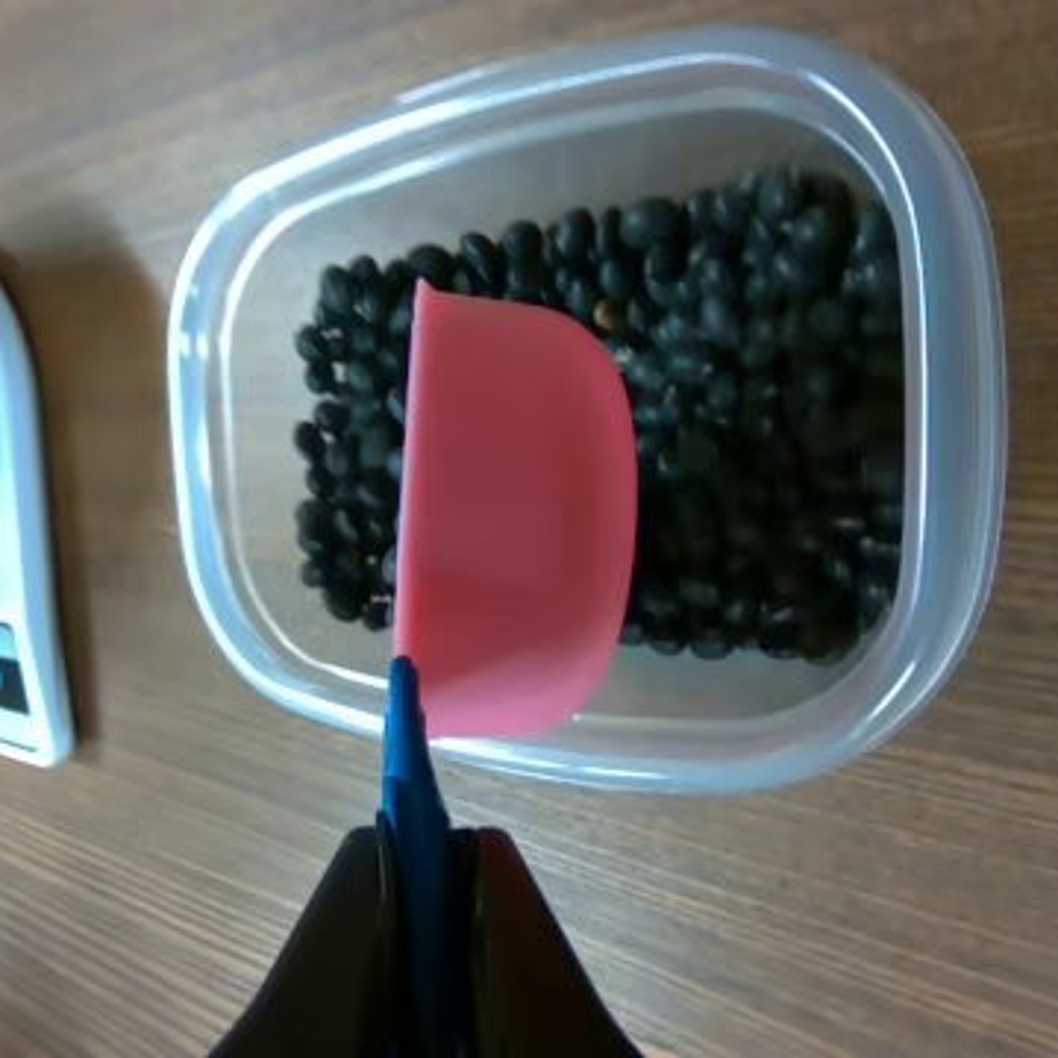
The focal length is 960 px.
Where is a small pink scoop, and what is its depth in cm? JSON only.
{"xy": [518, 421], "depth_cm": 12.9}
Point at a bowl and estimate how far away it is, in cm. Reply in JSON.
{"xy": [598, 121], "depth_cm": 15.3}
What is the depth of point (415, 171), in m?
0.178
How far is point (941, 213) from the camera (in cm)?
11.8
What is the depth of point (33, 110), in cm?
36.7
